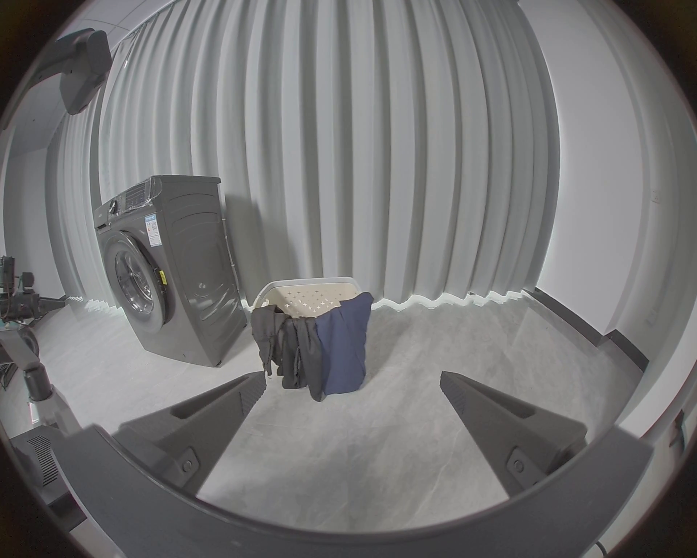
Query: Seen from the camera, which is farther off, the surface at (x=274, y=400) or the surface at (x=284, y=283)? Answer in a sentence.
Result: That's the surface at (x=284, y=283).
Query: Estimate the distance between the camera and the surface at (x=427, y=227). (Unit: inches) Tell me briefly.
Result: About 42.2 inches.
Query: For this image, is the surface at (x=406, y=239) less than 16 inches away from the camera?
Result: No.
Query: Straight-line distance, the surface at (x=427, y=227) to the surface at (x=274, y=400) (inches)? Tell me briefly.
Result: Around 46.3 inches.
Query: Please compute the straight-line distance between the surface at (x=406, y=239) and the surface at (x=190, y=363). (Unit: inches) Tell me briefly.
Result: 51.8 inches
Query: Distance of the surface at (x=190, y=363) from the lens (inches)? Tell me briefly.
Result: 28.0 inches.
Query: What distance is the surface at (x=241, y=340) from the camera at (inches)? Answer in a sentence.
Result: The camera is 36.5 inches from the surface at (x=241, y=340).
